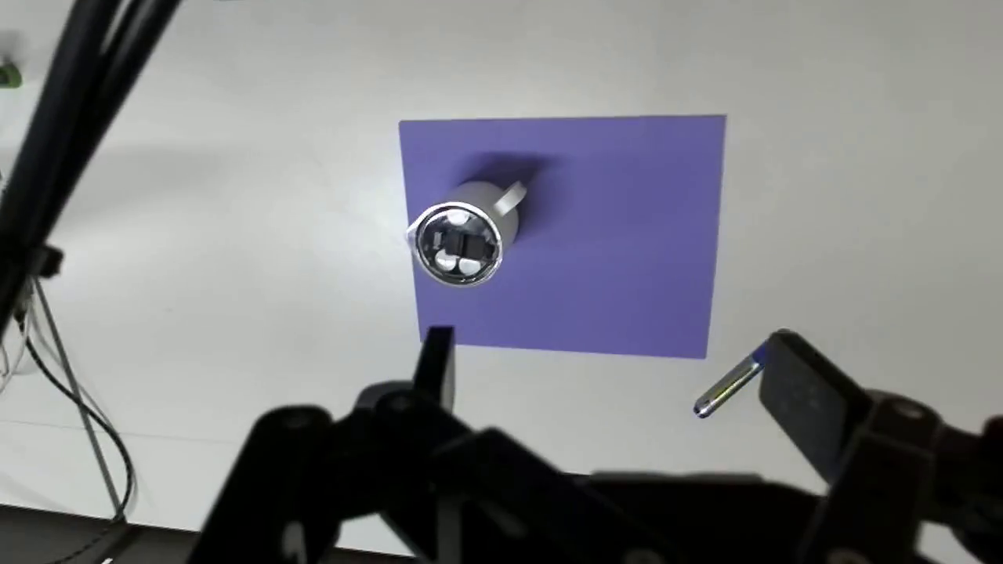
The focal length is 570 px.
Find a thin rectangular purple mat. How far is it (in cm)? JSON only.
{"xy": [604, 250], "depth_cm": 61.2}
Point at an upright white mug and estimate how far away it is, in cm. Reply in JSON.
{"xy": [468, 236], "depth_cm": 53.7}
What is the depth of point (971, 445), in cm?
11.2
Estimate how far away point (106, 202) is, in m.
0.700
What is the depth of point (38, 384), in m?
0.830
